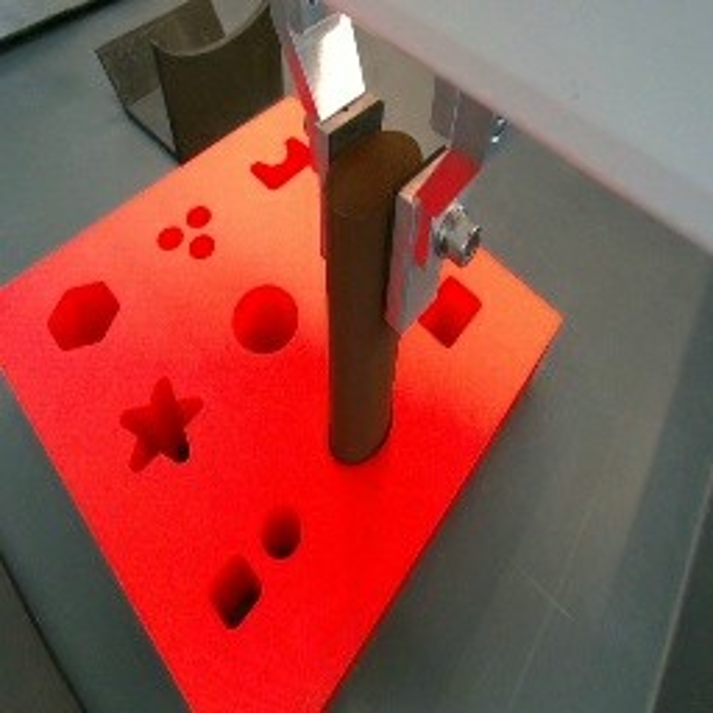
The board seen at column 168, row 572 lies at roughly 17.2 cm from the camera.
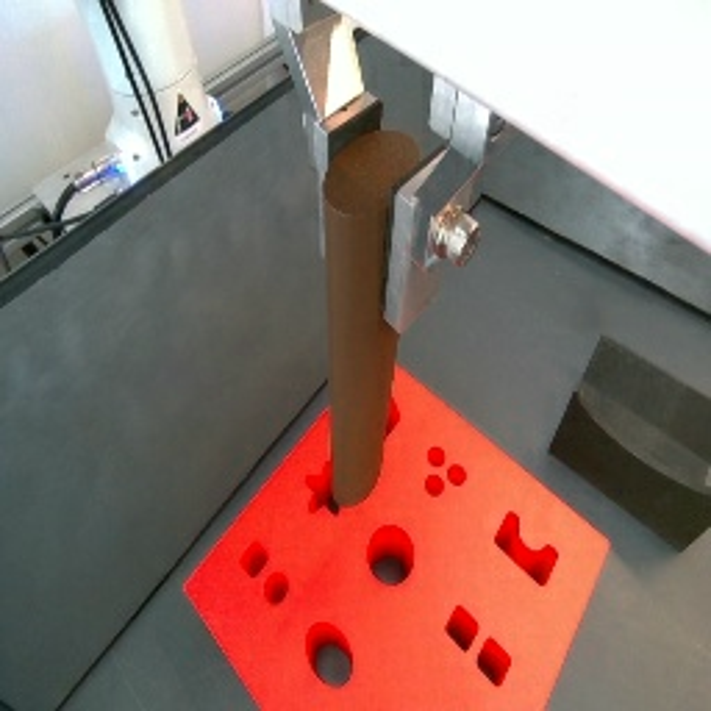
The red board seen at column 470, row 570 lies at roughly 31.4 cm from the camera.
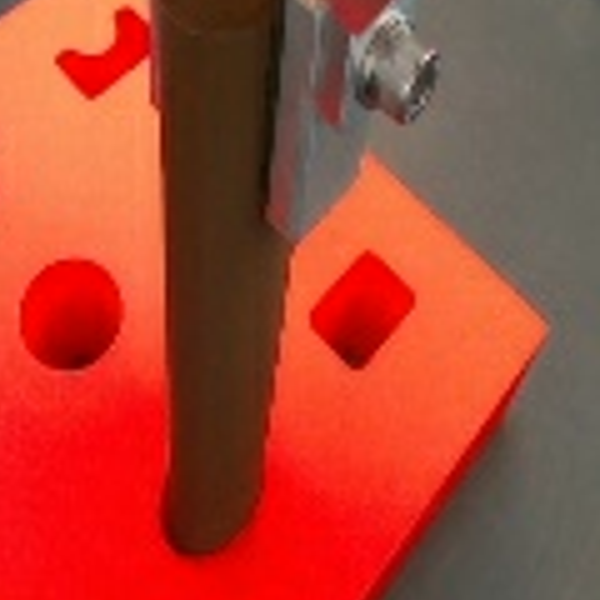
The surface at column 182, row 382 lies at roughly 17.2 cm from the camera.
